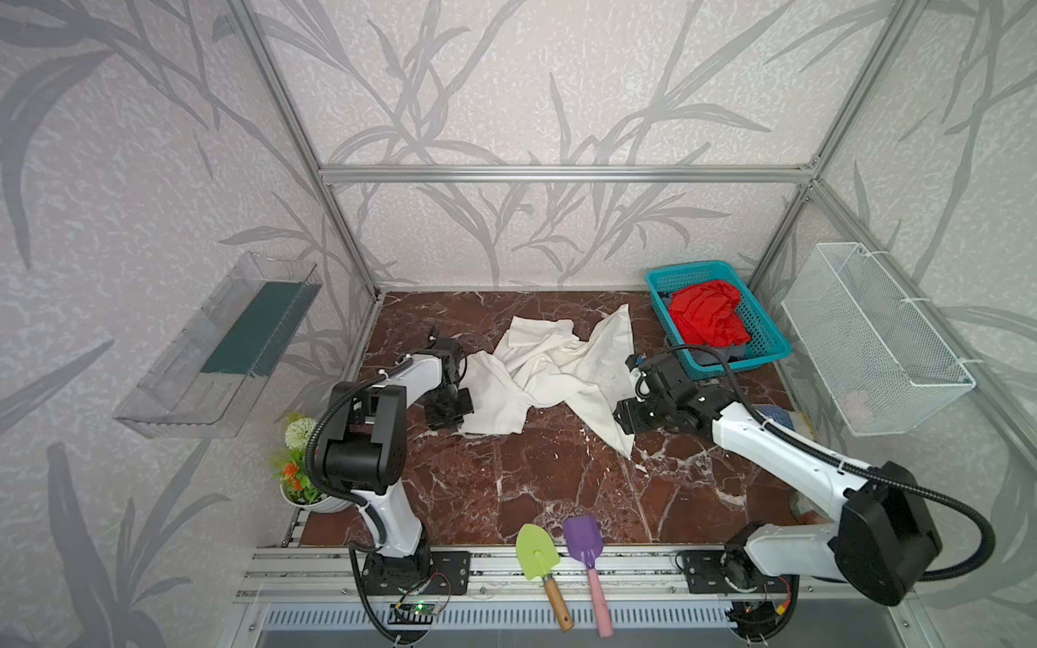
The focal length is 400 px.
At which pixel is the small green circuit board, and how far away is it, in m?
(413, 613), 0.721 m
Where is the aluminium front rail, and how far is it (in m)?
(266, 574), 0.763 m
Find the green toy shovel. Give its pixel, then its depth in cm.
(537, 558), 76.3 cm
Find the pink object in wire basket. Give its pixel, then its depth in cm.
(853, 408), 75.1 cm
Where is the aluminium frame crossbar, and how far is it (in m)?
(774, 174), 0.974 m
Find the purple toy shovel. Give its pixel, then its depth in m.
(583, 534), 0.790 m
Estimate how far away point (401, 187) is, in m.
1.022
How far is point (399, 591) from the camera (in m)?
0.730
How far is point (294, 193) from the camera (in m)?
0.914
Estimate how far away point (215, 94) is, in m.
0.697
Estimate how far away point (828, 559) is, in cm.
49.1
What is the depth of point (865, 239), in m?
0.822
